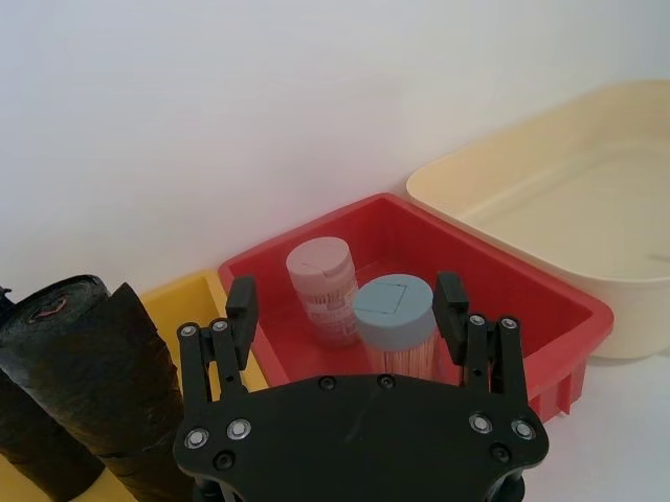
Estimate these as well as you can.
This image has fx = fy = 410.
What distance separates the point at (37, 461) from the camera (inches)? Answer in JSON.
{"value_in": 10.0}
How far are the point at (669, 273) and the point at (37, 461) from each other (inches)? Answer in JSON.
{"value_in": 19.7}
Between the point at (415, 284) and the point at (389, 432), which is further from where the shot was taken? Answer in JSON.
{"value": "point at (415, 284)"}
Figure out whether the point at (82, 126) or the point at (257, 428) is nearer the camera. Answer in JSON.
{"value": "point at (257, 428)"}
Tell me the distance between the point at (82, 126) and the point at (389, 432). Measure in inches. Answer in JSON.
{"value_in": 11.9}
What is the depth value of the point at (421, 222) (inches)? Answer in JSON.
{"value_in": 14.7}
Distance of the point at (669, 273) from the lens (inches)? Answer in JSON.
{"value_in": 14.0}
